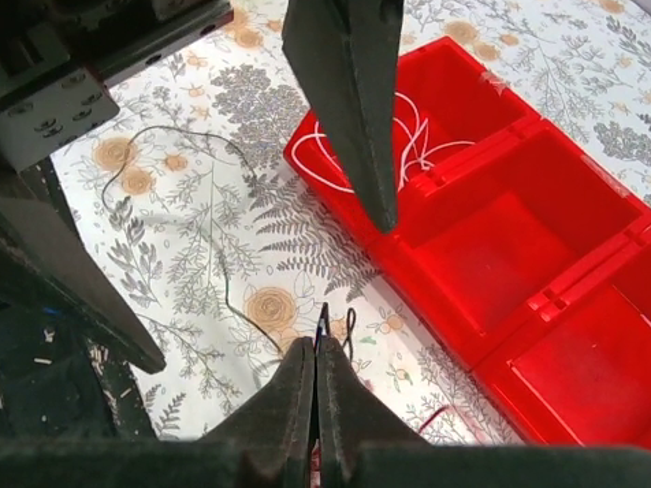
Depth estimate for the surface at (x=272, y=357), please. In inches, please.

15.8 inches

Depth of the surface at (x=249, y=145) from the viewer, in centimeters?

51.5 centimeters

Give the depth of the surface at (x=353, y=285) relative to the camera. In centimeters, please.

44.0 centimeters

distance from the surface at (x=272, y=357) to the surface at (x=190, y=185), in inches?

7.1 inches

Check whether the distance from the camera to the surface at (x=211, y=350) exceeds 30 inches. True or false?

false

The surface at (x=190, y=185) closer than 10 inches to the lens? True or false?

false

